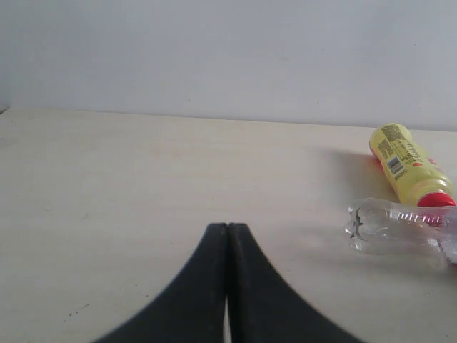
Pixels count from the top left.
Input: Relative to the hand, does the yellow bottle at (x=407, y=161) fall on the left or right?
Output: Right
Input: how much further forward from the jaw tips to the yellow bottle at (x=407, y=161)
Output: 0.354 m
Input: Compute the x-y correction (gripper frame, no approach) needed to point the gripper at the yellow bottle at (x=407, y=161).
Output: 0.247 m to the right and 0.107 m down
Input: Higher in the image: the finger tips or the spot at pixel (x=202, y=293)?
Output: The finger tips
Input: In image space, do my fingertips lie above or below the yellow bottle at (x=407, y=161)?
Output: Below
